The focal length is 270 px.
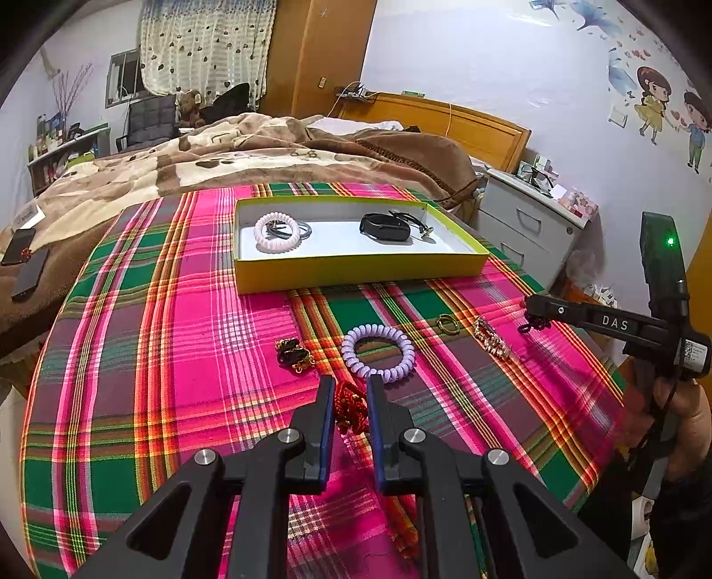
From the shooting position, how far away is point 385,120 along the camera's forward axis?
60.10 inches

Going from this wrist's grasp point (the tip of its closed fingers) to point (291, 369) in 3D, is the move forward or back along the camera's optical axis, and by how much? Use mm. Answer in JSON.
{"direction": "forward", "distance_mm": 47}

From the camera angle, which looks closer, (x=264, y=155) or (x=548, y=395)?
(x=548, y=395)

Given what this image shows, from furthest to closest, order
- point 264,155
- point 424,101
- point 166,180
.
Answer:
point 424,101, point 264,155, point 166,180

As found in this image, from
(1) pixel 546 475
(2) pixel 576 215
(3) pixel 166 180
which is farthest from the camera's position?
(2) pixel 576 215

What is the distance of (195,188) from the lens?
0.552 meters

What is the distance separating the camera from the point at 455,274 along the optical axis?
0.980 feet

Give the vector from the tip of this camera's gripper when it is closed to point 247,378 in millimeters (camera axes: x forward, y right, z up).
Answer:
(34, -68, -9)

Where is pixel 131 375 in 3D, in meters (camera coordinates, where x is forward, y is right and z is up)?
(0.140, -0.154, -0.044)

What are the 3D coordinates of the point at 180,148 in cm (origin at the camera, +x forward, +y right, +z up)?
(88.1, -76.8, 72.5)

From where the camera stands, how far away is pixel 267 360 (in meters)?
0.179

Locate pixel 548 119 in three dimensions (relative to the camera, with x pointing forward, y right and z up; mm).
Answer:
(820, 959, 940)

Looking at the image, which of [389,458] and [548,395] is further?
[548,395]

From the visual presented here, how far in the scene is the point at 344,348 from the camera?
0.190 meters

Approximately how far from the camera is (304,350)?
17.8 cm

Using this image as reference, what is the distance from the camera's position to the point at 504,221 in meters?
0.846

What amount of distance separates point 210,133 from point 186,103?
4.031 feet

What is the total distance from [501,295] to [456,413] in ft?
0.621

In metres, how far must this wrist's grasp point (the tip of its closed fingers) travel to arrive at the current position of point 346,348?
0.061

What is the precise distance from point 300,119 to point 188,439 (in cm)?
219.8

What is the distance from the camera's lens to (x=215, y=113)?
5.403 feet

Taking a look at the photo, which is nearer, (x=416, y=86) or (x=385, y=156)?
(x=385, y=156)

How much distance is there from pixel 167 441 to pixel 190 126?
2550 mm

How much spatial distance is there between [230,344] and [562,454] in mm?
269

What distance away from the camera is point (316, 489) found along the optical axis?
0.061m

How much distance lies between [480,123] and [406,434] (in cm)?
155.5

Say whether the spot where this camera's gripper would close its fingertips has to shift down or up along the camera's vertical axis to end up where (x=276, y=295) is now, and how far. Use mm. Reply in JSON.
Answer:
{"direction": "up", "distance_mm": 49}
